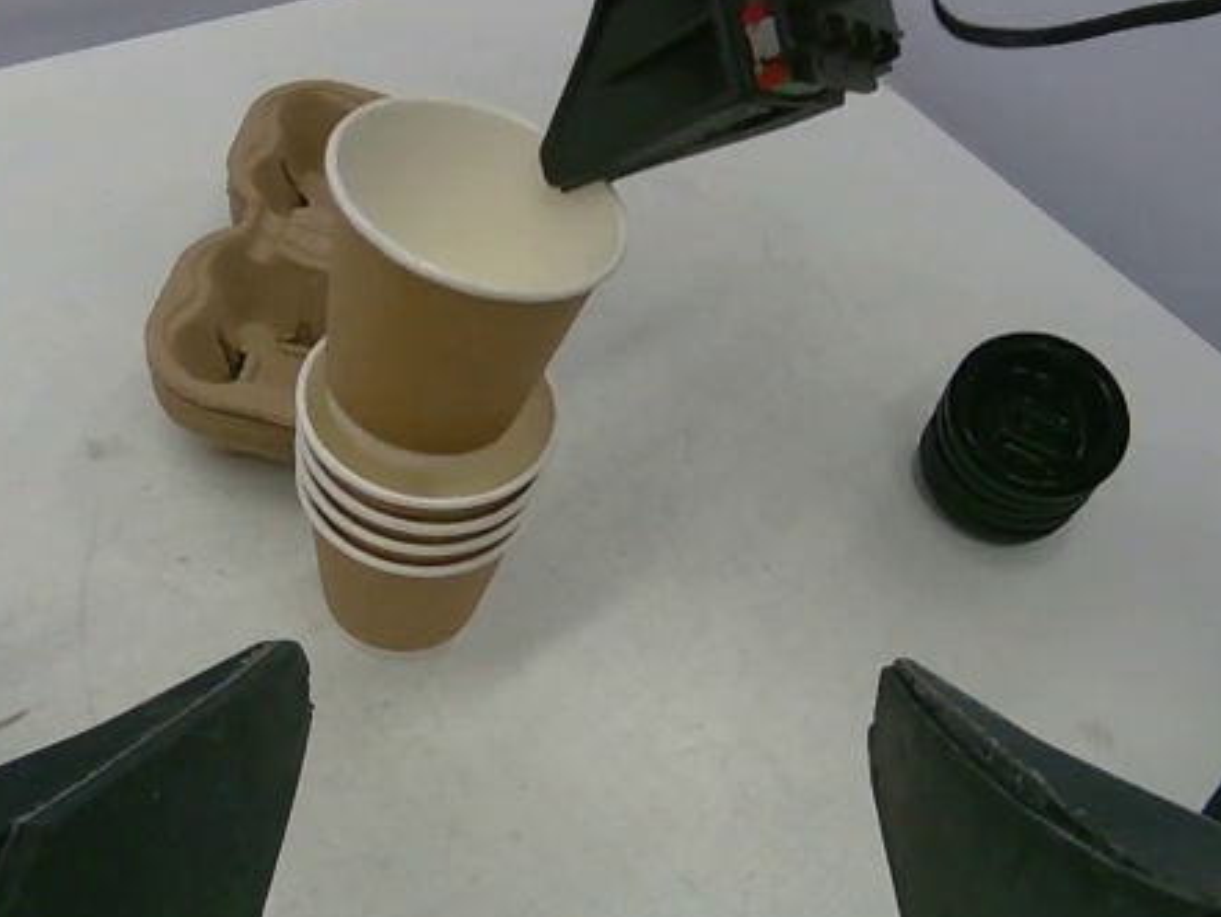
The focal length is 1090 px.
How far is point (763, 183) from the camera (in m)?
0.70
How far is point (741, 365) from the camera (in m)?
0.60
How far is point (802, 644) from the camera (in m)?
0.51
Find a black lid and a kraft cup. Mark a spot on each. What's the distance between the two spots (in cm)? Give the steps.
Black lid: pixel (1029, 429), depth ~ 54.9 cm
Kraft cup: pixel (451, 330), depth ~ 29.8 cm
Difference across the image ~ 25.3 cm
Depth difference = 54.9 - 29.8 = 25.1 cm
Distance = sqrt(difference across the image**2 + depth difference**2) = sqrt(25.3**2 + 25.1**2) = 35.6 cm
